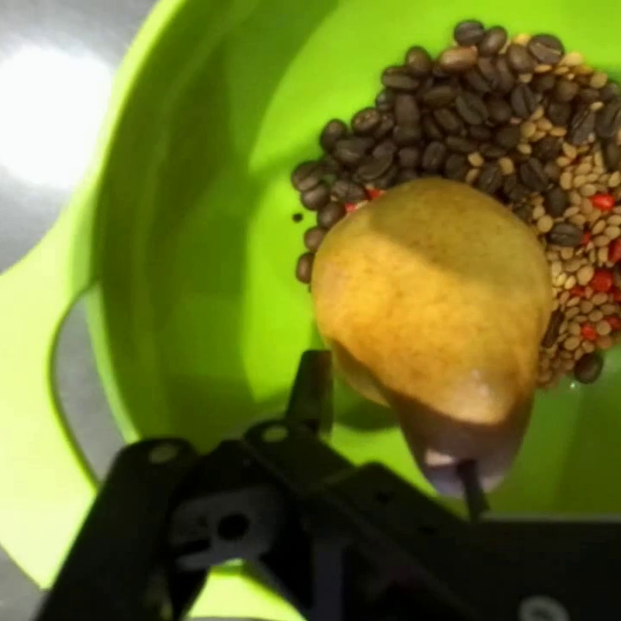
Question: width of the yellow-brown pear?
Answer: 0.061 meters

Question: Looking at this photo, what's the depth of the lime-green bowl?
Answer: 0.166 meters

